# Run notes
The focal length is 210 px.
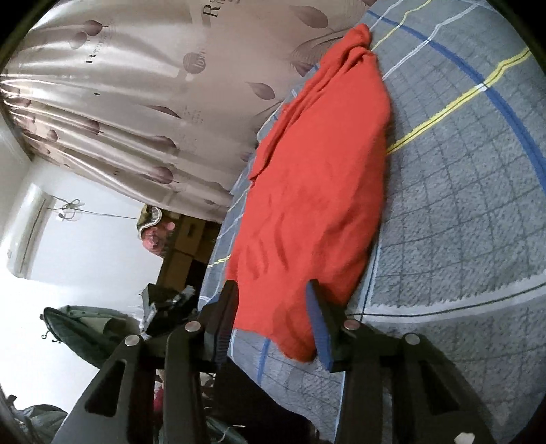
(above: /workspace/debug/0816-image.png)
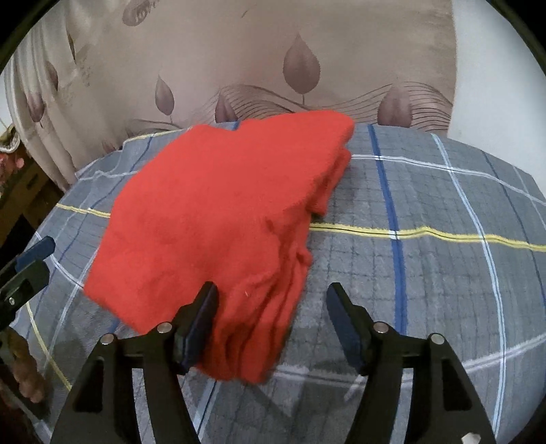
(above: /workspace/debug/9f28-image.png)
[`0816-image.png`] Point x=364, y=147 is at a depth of 13 cm.
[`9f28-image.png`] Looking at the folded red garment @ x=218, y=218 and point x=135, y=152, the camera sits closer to the folded red garment @ x=218, y=218.
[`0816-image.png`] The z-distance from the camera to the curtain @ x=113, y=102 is 51 cm.
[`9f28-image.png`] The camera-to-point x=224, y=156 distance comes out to 16 cm.
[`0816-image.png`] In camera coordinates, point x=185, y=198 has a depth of 112 cm.
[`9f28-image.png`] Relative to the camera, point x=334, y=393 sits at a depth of 9 cm.
